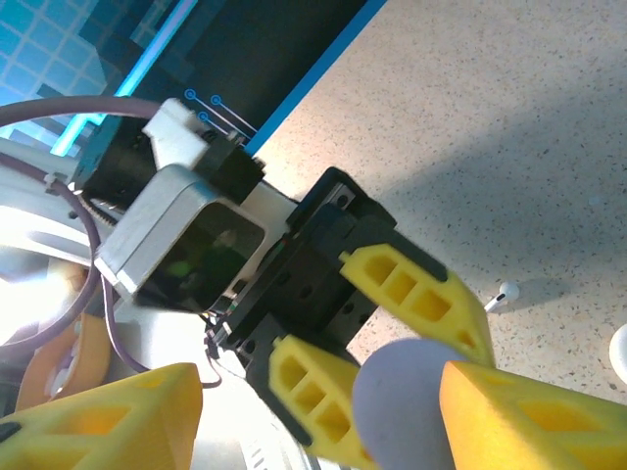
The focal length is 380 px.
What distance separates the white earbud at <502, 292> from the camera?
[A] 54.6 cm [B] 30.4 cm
[B] 30.4 cm
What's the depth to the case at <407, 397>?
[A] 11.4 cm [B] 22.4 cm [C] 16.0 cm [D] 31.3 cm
[A] 11.4 cm
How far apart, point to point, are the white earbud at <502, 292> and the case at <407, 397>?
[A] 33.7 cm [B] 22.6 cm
[B] 22.6 cm
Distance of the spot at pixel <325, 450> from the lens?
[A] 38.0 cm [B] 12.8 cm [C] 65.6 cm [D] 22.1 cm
[B] 12.8 cm
